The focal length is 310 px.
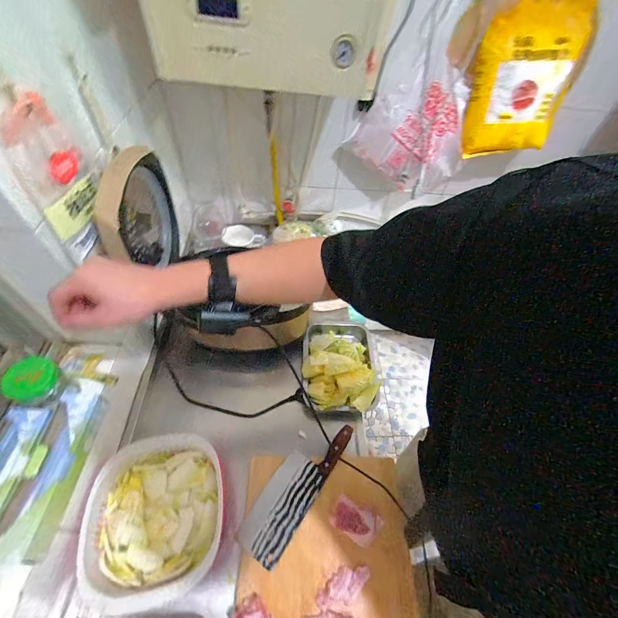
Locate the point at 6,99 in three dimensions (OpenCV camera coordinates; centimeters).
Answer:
(-36.8, -25.5, 37.1)

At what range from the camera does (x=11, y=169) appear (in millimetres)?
375

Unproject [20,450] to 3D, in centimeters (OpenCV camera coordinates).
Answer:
(-45.7, 22.4, 48.4)

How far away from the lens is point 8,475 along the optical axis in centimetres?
47.0

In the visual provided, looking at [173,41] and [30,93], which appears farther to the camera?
[173,41]

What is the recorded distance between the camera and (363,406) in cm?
74.1

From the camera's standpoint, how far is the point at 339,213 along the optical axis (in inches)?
48.43

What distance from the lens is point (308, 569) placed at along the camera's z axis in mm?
571

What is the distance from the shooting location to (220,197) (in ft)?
3.50

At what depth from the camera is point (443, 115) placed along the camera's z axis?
0.89 m

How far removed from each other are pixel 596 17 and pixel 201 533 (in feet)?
5.14

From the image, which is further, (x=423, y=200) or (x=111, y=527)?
(x=423, y=200)

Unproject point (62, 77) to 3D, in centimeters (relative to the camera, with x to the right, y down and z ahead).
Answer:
(-37.9, -35.6, 46.9)

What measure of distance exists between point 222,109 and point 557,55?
3.036 ft

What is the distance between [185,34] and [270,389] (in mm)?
890

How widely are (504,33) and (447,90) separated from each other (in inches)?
9.98

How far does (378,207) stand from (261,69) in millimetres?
743

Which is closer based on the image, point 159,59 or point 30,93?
point 30,93

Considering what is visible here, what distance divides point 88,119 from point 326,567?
91.1 centimetres

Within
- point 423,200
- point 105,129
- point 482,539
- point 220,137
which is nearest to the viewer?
point 482,539

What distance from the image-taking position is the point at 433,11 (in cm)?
89.0

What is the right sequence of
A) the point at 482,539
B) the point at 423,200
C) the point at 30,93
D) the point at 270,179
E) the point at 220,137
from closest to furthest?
the point at 30,93, the point at 482,539, the point at 220,137, the point at 270,179, the point at 423,200

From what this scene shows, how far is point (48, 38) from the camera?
1.454 feet
